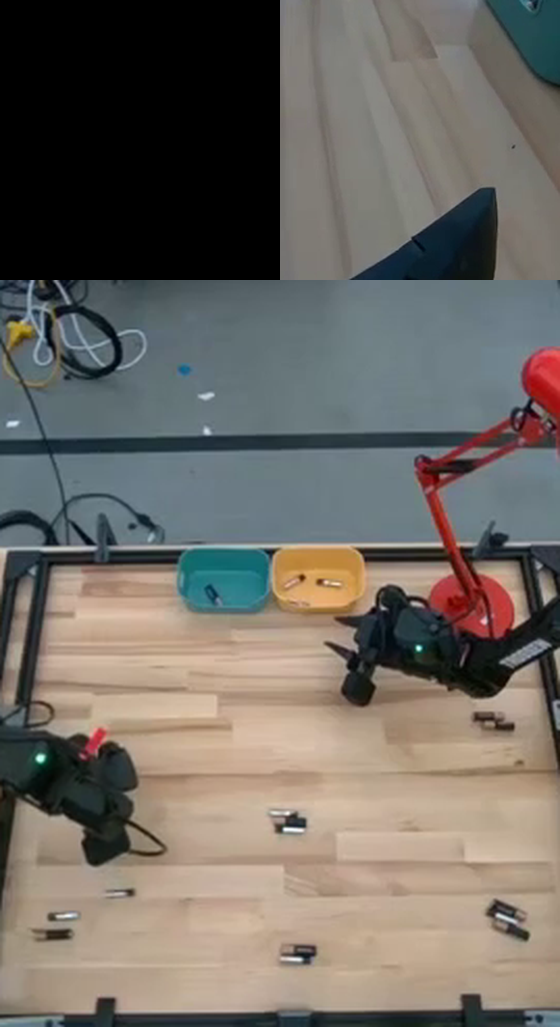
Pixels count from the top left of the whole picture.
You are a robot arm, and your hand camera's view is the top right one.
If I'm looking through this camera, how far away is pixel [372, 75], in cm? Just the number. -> 23.6
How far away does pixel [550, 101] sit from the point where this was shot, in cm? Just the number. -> 23.0
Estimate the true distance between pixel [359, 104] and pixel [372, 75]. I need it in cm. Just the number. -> 2.4
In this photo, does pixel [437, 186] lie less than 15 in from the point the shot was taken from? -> Yes
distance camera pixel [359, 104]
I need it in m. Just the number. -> 0.219
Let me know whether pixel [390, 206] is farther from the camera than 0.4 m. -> No
